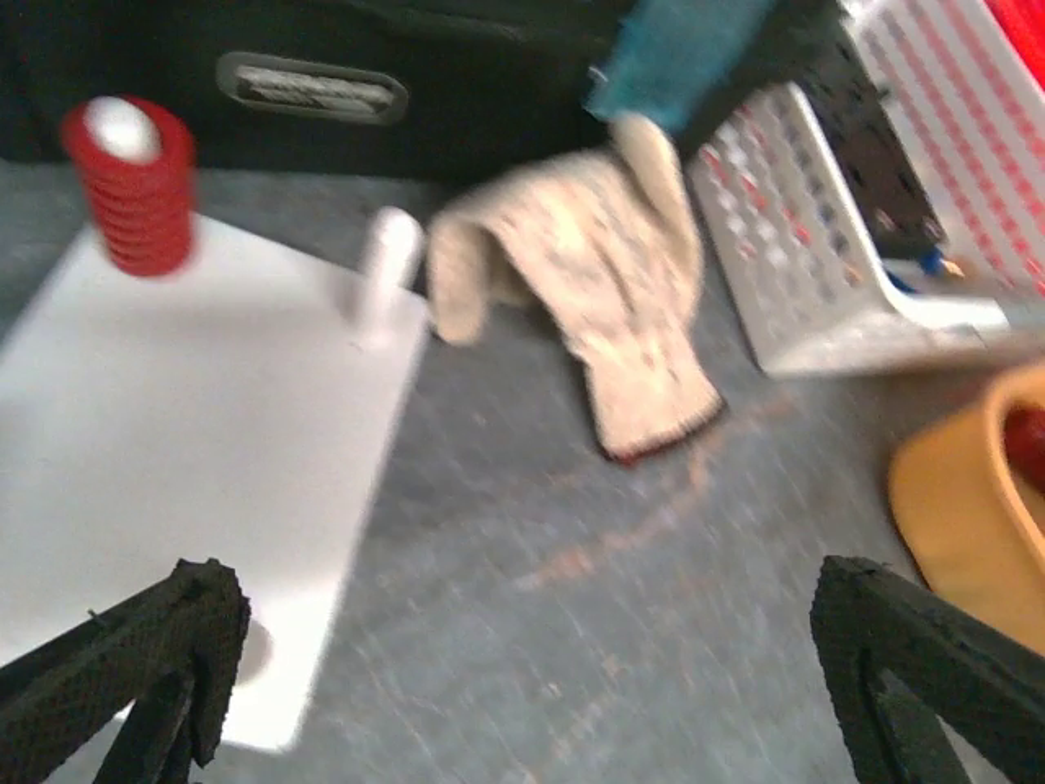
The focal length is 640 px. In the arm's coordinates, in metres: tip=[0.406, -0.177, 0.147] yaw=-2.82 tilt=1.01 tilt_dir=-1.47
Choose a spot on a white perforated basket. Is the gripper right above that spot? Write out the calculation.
White perforated basket: at (822, 309)
Going straight down, the gripper lands at: (405, 697)
Gap right in the picture ≈ 0.153 m
Gap up in the picture ≈ 0.150 m
Picture right, in the arm's axes = (cos(yaw), sin(yaw)) = (cos(-2.82), sin(-2.82)) = (-0.949, -0.316)
Picture up, in the arm's axes = (-sin(yaw), cos(yaw)) = (0.316, -0.949)
Move = gap right × picture right + gap up × picture up = 0.153 × (-0.949, -0.316) + 0.150 × (0.316, -0.949) = (-0.098, -0.191) m
New position = tip + move = (0.406, -0.177) + (-0.098, -0.191) = (0.308, -0.368) m
Length of the move = √((-0.098)² + (-0.191)²) = 0.215 m
Lined up (within 0.02 m)? 0.215 ≥ 0.02, so no
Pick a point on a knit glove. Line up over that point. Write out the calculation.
Knit glove: at (590, 229)
Going straight down, the gripper lands at: (405, 697)
Gap right in the picture ≈ 0.046 m
Gap up in the picture ≈ 0.163 m
Picture right, in the arm's axes = (cos(yaw), sin(yaw)) = (cos(-2.82), sin(-2.82)) = (-0.949, -0.316)
Picture up, in the arm's axes = (-sin(yaw), cos(yaw)) = (0.316, -0.949)
Move = gap right × picture right + gap up × picture up = 0.046 × (-0.949, -0.316) + 0.163 × (0.316, -0.949) = (0.008, -0.169) m
New position = tip + move = (0.406, -0.177) + (0.008, -0.169) = (0.414, -0.346) m
Length of the move = √(0.008² + (-0.169)²) = 0.169 m
Lined up before moving (within 0.02 m)? 0.169 ≥ 0.02, so no
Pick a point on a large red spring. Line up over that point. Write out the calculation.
Large red spring: at (139, 203)
Going straight down, the gripper lands at: (405, 697)
Gap right in the picture ≈ -0.101 m
Gap up in the picture ≈ 0.124 m
Picture right, in the arm's axes = (cos(yaw), sin(yaw)) = (cos(-2.82), sin(-2.82)) = (-0.949, -0.316)
Picture up, in the arm's axes = (-sin(yaw), cos(yaw)) = (0.316, -0.949)
Move = gap right × picture right + gap up × picture up = -0.101 × (-0.949, -0.316) + 0.124 × (0.316, -0.949) = (0.135, -0.086) m
New position = tip + move = (0.406, -0.177) + (0.135, -0.086) = (0.541, -0.263) m
Length of the move = √(0.135² + (-0.086)²) = 0.160 m
Lined up before moving (within 0.02 m)? 0.160 ≥ 0.02, so no
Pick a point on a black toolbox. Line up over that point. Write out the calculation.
Black toolbox: at (394, 89)
Going straight down, the gripper lands at: (405, 697)
Gap right in the picture ≈ -0.035 m
Gap up in the picture ≈ 0.197 m
Picture right, in the arm's axes = (cos(yaw), sin(yaw)) = (cos(-2.82), sin(-2.82)) = (-0.949, -0.316)
Picture up, in the arm's axes = (-sin(yaw), cos(yaw)) = (0.316, -0.949)
Move = gap right × picture right + gap up × picture up = -0.035 × (-0.949, -0.316) + 0.197 × (0.316, -0.949) = (0.095, -0.176) m
New position = tip + move = (0.406, -0.177) + (0.095, -0.176) = (0.501, -0.353) m
Length of the move = √(0.095² + (-0.176)²) = 0.200 m
Lined up before moving (within 0.02 m)? 0.200 ≥ 0.02, so no
